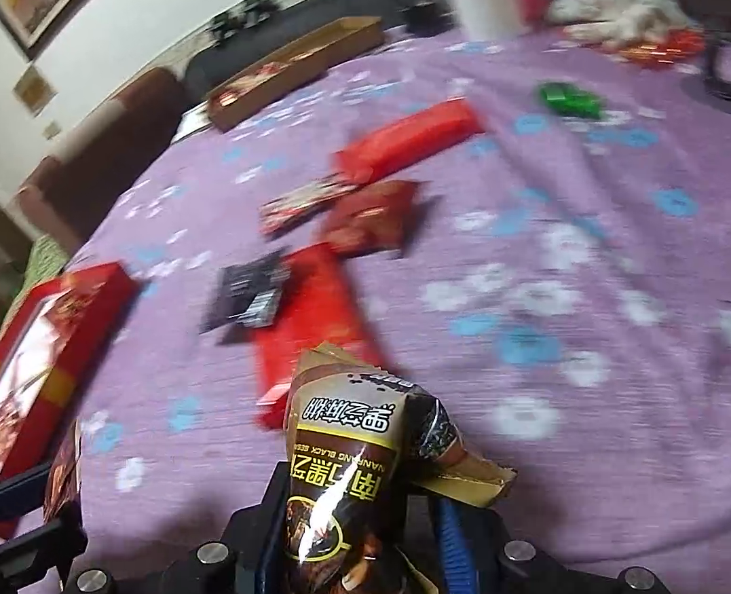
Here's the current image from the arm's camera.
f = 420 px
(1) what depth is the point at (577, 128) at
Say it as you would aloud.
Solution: Twenty-five centimetres.
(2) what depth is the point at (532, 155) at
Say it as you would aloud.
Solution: Twenty-four centimetres.
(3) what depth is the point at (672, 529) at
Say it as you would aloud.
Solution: Nine centimetres.
